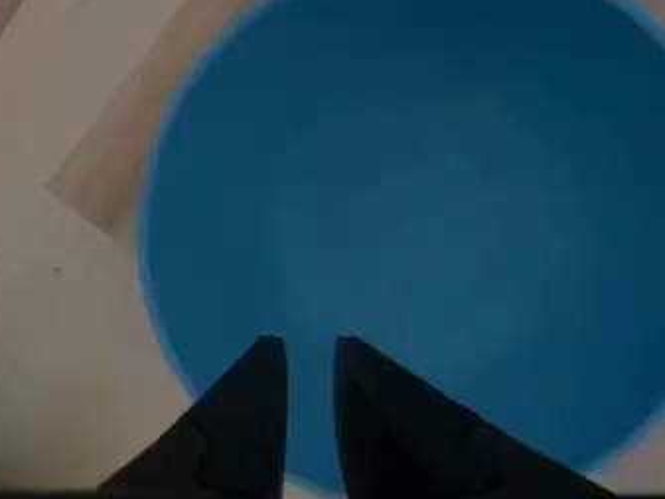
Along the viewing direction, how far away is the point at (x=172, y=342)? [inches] approximately 6.8 in
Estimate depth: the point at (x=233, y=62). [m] approximately 0.172 m
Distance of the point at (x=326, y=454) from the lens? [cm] approximately 17.8 cm
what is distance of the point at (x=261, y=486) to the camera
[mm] approximately 67 mm
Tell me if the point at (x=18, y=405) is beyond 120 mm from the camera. yes
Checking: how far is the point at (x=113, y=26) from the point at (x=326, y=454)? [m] approximately 0.158 m
